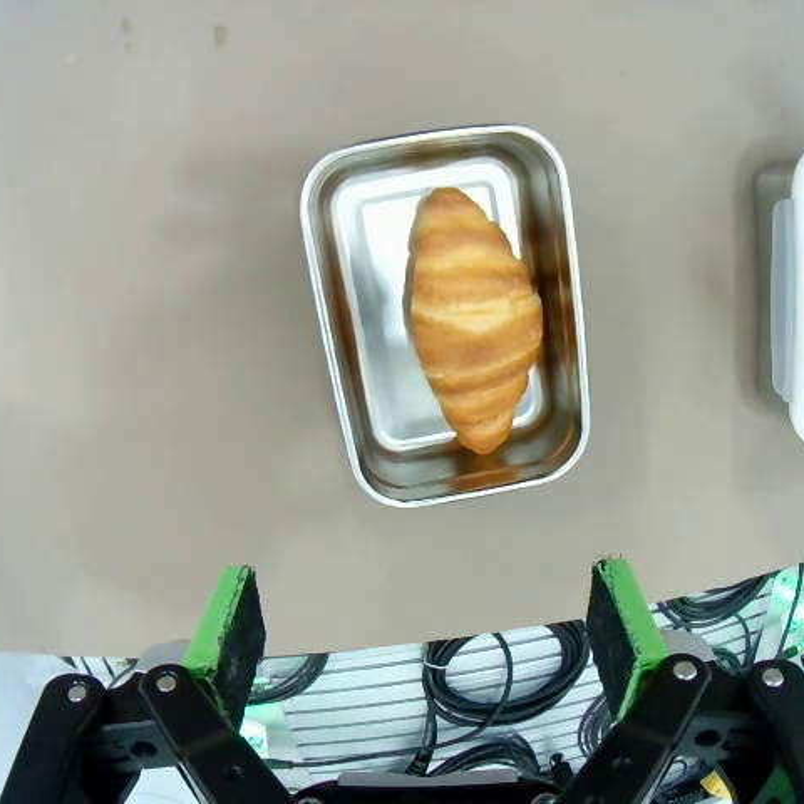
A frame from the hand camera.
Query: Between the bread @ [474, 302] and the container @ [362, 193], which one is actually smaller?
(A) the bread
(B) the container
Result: (A)
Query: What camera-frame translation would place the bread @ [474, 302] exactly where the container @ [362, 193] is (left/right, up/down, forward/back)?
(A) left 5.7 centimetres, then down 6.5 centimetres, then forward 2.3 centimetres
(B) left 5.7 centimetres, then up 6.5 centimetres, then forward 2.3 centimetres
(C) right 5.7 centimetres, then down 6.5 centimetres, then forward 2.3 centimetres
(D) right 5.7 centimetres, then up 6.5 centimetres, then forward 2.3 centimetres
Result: (B)
